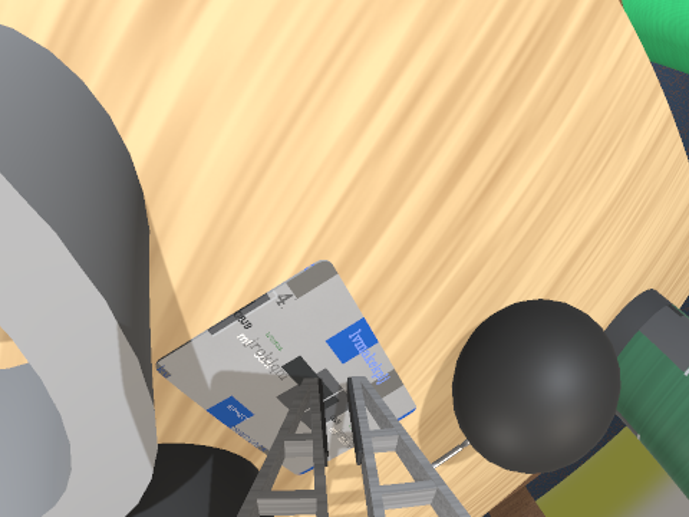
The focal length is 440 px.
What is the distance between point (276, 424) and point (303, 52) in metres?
0.11

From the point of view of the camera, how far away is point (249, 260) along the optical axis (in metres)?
0.10

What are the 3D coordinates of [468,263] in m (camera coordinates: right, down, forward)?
(0.037, 0.001, 0.128)

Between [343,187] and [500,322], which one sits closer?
[343,187]

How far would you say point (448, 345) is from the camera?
14.6cm

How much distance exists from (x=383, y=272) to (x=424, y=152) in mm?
34

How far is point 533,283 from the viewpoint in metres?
0.15

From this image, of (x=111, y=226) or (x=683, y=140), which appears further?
(x=683, y=140)

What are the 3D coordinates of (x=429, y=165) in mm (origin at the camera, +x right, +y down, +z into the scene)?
(21, -22, 104)

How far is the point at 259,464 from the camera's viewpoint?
144 millimetres

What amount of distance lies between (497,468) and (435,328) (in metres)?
0.17

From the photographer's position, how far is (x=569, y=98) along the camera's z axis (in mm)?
110

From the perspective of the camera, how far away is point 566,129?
0.379ft

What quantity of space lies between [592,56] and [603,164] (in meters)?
0.04

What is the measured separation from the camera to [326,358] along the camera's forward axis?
125 millimetres

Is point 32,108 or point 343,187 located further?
point 343,187

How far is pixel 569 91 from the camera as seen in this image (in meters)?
0.11
